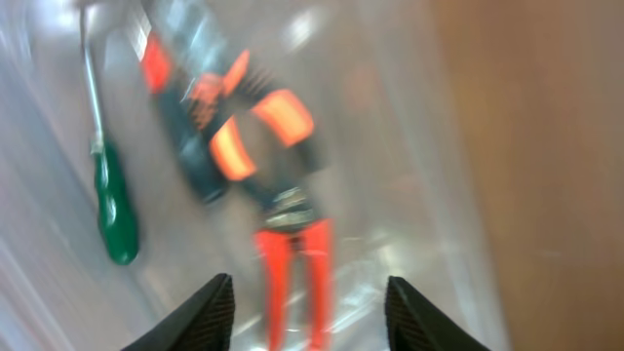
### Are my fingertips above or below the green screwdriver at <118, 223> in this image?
below

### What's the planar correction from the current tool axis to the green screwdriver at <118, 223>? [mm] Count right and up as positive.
[-111, -31]

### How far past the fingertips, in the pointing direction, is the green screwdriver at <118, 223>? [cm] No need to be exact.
8

